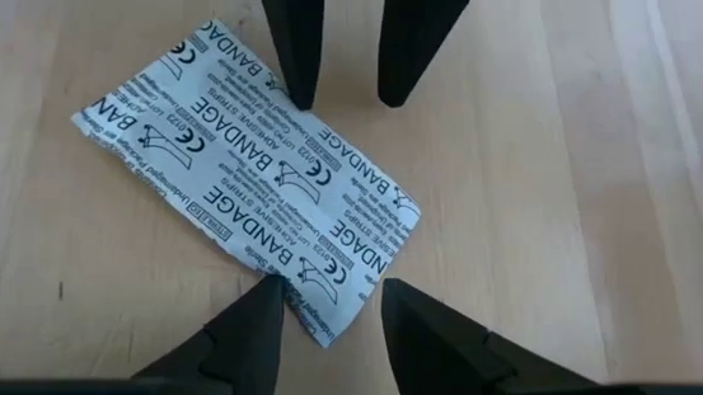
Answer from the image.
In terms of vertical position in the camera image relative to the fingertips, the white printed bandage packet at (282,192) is further up.
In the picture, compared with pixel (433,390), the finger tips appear higher.
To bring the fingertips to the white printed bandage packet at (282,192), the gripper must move 0.6 in left, 0.9 in up and 0.7 in forward.
